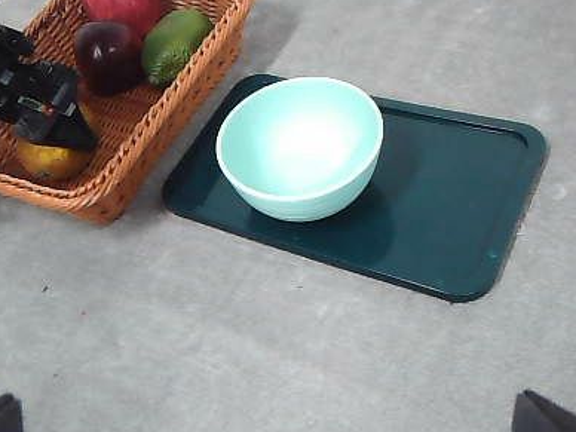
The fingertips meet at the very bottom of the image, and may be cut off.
Only counting the approach direction, the basket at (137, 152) is forward of the fingertip plane by 0.388 metres.
Taken left-right from the claw, the basket is located 0.097 metres to the left.
